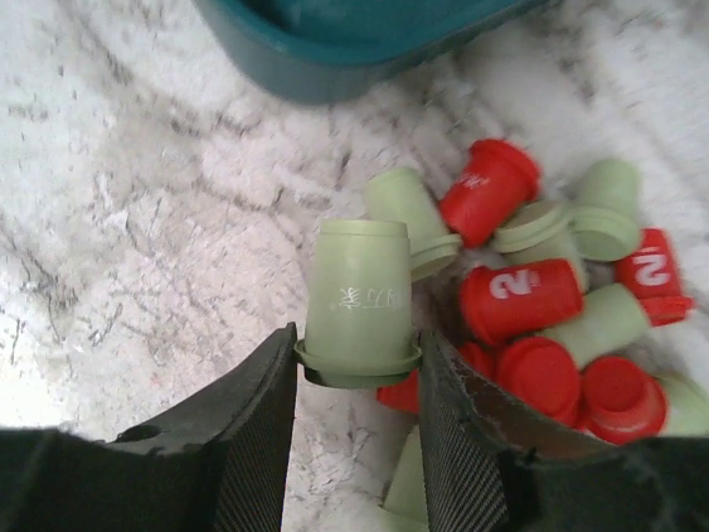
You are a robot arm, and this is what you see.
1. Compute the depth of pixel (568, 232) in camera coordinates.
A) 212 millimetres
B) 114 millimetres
A)
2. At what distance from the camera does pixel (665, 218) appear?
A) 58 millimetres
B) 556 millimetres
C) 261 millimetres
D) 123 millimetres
C)
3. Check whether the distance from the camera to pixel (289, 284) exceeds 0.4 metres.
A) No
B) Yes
A)
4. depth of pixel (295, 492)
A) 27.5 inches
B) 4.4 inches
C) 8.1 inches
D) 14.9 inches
C)
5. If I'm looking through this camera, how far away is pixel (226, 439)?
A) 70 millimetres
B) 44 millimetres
A)
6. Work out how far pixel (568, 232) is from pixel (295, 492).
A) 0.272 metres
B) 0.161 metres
B)
